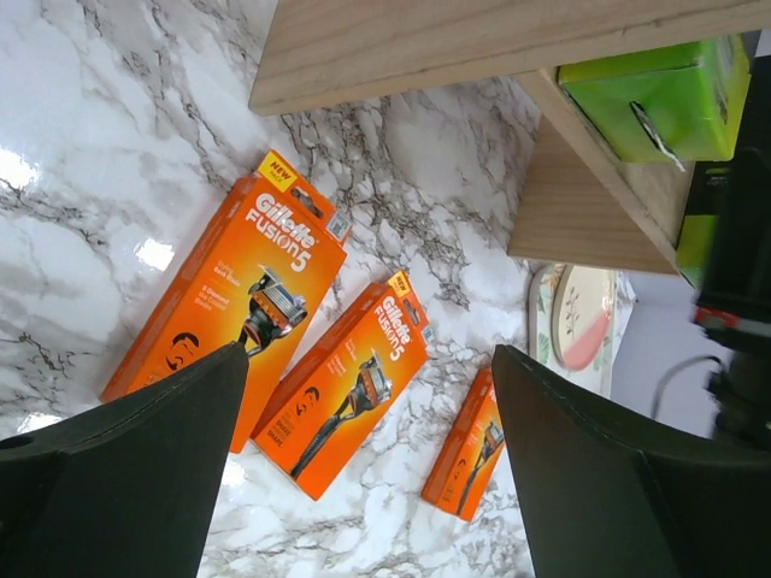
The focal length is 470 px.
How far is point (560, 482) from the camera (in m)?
0.093
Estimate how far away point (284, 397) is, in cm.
37.3
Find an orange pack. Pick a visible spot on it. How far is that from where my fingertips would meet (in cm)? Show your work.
Where the fingertips would meet: at (368, 354), depth ≈ 14.9 cm
Orange pack: at (253, 282), depth ≈ 33.2 cm
Forward = object depth − fingertip depth = 33.2 − 14.9 = 18.3 cm
Right of the fingertips ≈ -8.9 cm
Down from the fingertips ≈ -2.7 cm
Total distance = √(forward² + right² + down²) = √(18.3² + (-8.9)² + (-2.7)²) = 20.5 cm
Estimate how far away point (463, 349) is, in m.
0.574
